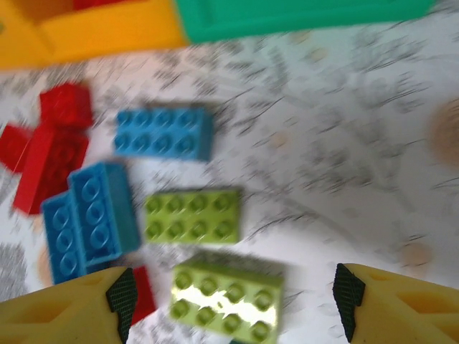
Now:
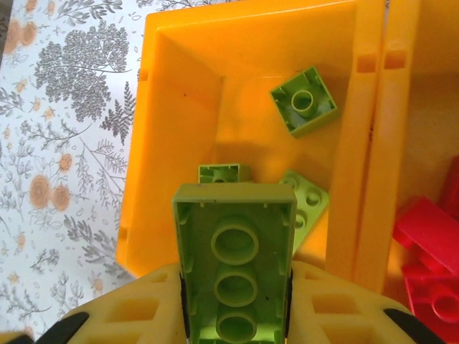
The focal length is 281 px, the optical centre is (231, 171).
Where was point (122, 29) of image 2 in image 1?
out of view
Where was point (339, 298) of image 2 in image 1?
on the gripper
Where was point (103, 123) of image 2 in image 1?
out of view
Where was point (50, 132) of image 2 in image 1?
out of view
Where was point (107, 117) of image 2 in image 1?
out of view
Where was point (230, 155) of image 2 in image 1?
out of view
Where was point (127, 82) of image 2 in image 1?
out of view
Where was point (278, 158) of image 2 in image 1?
out of view
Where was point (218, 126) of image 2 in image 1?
out of view
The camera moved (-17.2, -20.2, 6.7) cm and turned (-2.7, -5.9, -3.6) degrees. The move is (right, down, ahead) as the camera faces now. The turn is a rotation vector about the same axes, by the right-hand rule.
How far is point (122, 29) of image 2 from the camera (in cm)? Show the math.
Same point in image 1: out of view, so can't triangulate
Depth by eye ≈ 27.7 cm
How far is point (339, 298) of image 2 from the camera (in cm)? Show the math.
Same point in image 1: it moves with the camera, so can't triangulate
Depth by eye ≈ 7.0 cm
